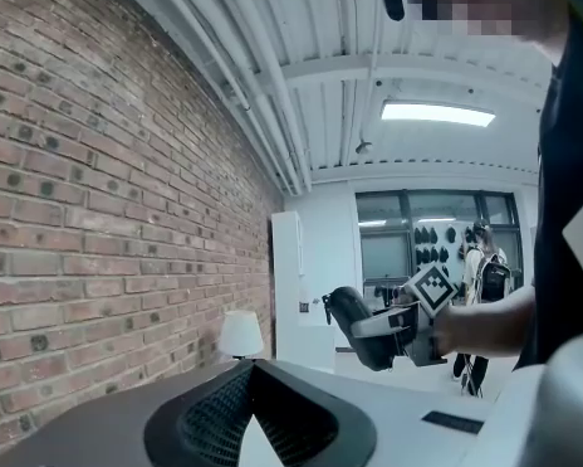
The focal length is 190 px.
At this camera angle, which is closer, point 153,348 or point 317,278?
point 153,348

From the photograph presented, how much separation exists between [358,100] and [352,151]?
3.708ft

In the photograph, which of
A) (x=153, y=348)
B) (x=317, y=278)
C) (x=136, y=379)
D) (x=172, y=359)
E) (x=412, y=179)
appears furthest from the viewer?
(x=412, y=179)

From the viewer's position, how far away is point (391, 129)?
2.467 m

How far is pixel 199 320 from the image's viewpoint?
735 mm

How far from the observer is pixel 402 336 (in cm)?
27.8

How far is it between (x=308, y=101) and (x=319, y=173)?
4.851 feet

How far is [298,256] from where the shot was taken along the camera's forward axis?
1946 millimetres

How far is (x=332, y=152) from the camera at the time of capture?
2.898 metres

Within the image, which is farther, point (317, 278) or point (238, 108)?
point (317, 278)

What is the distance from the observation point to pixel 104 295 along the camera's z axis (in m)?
0.336

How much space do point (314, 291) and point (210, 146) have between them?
2.404 meters

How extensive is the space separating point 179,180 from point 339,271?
8.505ft

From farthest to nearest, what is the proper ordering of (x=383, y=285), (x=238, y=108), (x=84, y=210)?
1. (x=383, y=285)
2. (x=238, y=108)
3. (x=84, y=210)

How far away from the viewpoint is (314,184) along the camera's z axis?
3268mm

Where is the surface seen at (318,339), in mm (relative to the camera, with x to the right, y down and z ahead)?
(307, 1045, 1747)

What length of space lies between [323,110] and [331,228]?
5.452 ft

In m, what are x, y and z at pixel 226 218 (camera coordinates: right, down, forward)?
(-0.400, -0.102, 1.143)

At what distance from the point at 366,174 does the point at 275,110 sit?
2.036 m

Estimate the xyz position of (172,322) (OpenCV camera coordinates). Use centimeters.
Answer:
(-44.2, 33.5, 57.1)

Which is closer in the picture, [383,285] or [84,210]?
[84,210]

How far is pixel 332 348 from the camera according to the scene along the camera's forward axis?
1.702m

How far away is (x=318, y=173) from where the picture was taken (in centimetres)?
329.9
